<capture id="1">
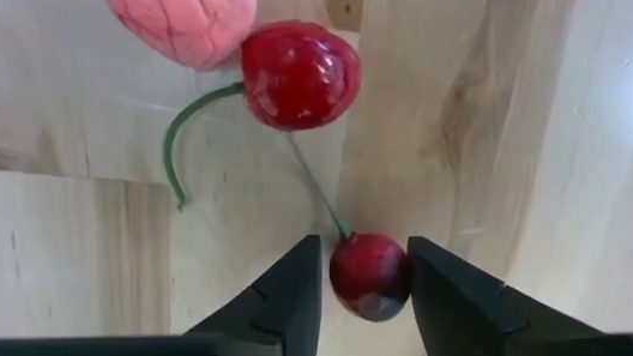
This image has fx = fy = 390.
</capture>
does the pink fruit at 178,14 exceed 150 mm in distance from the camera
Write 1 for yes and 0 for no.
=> 0
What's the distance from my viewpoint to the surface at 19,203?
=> 102 mm
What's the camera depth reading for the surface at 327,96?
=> 83 mm
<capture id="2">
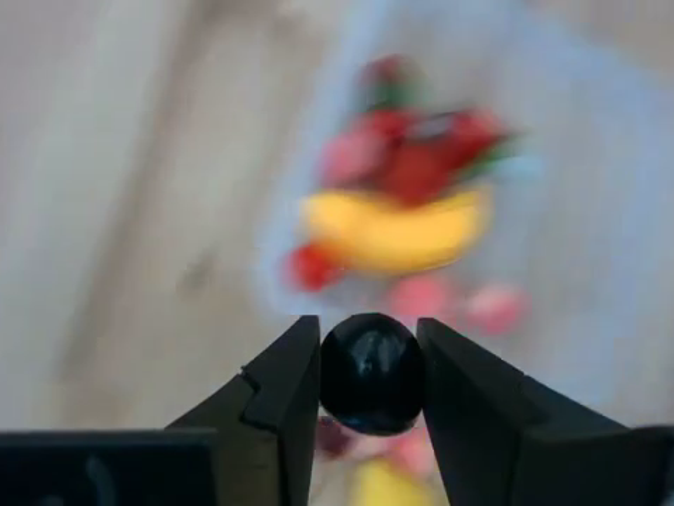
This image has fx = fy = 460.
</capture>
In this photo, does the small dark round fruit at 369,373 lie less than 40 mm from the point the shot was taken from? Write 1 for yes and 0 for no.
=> 0
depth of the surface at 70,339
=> 198 mm
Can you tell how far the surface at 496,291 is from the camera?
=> 251 mm
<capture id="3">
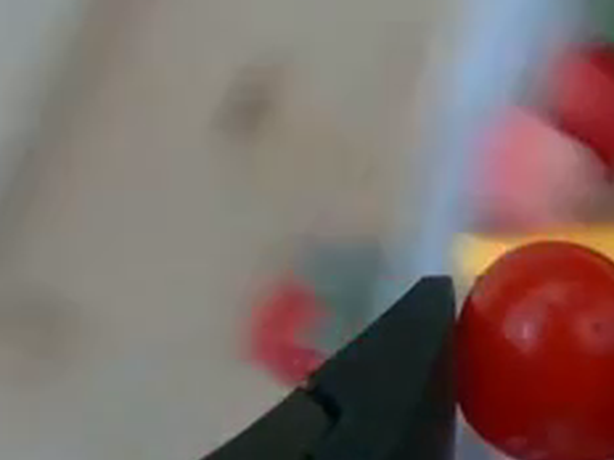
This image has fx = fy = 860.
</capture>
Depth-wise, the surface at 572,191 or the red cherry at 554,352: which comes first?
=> The red cherry at 554,352
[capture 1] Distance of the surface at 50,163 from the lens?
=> 99 mm
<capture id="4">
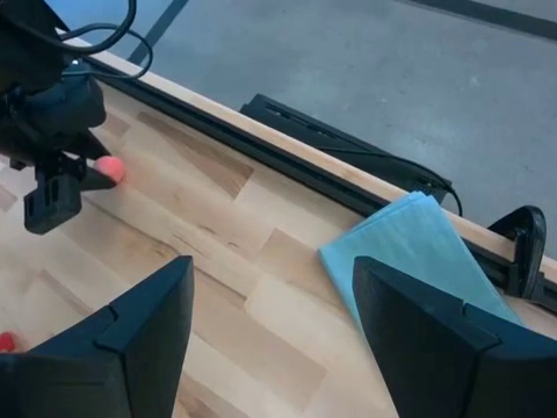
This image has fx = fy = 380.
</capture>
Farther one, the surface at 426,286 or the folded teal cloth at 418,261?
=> The folded teal cloth at 418,261
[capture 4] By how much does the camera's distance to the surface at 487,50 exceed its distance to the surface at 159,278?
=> 1337 mm
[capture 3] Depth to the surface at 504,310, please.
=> 92 mm
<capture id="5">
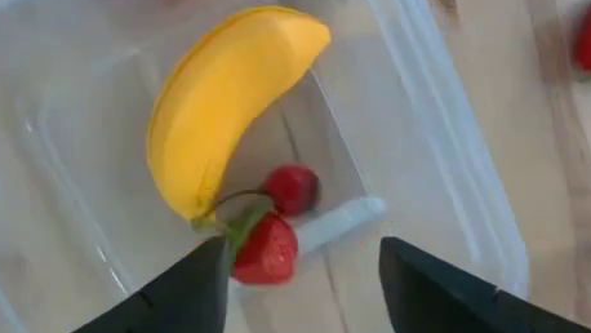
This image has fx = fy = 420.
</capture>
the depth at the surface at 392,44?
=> 188 mm
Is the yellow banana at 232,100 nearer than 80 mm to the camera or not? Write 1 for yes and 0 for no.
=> 0
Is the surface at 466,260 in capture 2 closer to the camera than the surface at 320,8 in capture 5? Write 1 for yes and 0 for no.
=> 0
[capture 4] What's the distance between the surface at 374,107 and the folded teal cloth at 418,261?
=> 1169 mm
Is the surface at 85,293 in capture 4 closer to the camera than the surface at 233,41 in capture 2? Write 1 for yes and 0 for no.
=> 0
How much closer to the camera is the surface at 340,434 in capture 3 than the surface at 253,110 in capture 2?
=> 159 mm
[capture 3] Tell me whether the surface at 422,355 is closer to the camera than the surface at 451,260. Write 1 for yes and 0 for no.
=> 1
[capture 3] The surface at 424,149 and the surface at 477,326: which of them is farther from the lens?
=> The surface at 424,149
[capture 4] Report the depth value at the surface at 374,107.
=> 1415 mm
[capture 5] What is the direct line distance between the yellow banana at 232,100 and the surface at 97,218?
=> 89 mm
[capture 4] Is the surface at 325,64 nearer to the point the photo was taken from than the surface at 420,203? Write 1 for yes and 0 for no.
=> 0
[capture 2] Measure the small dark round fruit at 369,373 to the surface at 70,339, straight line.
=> 167 mm
